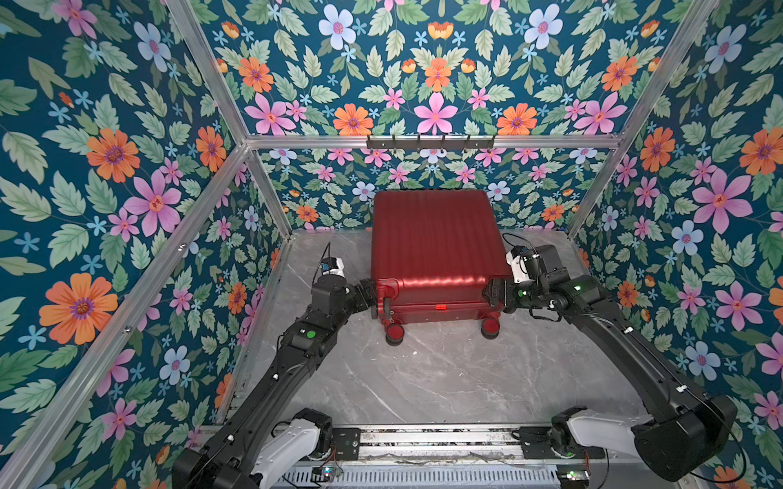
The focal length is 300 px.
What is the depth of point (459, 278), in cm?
79.7
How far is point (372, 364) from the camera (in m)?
0.888
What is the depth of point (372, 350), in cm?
91.3
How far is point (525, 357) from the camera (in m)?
0.896
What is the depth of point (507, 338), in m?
0.940
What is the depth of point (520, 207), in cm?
117.4
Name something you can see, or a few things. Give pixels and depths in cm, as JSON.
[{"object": "aluminium cage frame", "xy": [613, 140], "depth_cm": 92.7}]
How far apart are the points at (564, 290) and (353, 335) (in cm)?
64.3
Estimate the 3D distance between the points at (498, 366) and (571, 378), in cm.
20.6
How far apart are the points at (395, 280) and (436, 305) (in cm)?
14.9
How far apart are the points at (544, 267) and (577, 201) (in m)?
0.729
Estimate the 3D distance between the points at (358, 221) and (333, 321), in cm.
68.1
